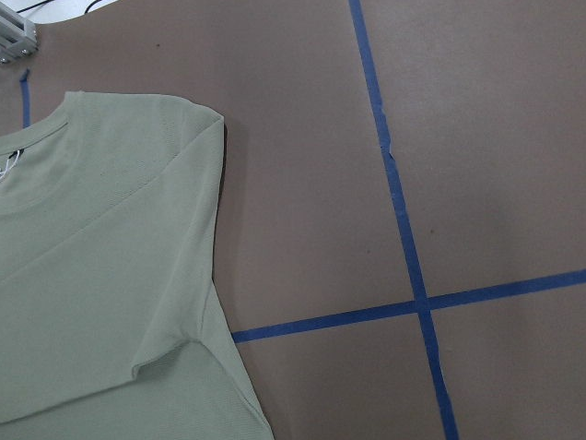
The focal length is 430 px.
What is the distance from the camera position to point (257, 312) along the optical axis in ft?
1.270

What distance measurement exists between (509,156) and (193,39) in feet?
1.105

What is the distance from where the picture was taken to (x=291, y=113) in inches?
16.20

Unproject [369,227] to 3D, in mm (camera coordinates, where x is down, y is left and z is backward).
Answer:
(6, -67, -372)

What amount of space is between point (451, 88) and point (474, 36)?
5.1 centimetres

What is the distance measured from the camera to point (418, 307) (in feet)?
1.147

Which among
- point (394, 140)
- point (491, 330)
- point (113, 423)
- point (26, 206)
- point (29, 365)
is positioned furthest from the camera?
point (26, 206)

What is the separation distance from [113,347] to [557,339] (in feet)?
1.276

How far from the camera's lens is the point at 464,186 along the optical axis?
0.355 metres

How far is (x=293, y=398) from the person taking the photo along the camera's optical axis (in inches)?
14.38

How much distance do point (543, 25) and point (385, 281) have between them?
25.5cm

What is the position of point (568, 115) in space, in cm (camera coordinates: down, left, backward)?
(-8.4, -22.2, -34.2)

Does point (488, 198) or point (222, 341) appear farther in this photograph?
point (222, 341)

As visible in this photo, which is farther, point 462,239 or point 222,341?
point 222,341

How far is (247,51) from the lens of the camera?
437mm

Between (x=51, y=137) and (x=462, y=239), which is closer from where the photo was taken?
(x=462, y=239)

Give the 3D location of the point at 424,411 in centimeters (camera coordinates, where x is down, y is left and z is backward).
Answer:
(15.1, -10.3, -33.6)

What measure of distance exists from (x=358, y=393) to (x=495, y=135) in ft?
0.795

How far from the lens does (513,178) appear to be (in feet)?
1.134

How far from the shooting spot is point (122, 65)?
48.0 cm

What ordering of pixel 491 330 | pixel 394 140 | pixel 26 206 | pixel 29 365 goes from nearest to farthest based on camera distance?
pixel 491 330, pixel 394 140, pixel 29 365, pixel 26 206

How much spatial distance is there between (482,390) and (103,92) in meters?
0.478

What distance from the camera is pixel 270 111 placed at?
0.418m
